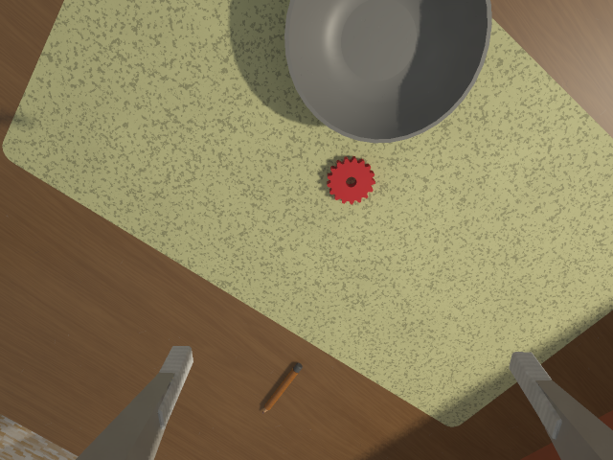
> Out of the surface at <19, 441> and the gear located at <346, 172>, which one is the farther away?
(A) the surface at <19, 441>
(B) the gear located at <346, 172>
(A)
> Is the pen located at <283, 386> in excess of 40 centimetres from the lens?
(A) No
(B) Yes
(B)
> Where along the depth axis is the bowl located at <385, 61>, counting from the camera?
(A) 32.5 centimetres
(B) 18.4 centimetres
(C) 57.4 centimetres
(A)
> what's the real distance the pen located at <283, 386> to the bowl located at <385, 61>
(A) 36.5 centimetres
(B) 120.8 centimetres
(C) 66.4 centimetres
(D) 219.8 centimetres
(A)
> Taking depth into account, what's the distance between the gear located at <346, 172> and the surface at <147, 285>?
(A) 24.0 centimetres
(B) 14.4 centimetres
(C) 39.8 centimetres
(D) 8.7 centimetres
(A)
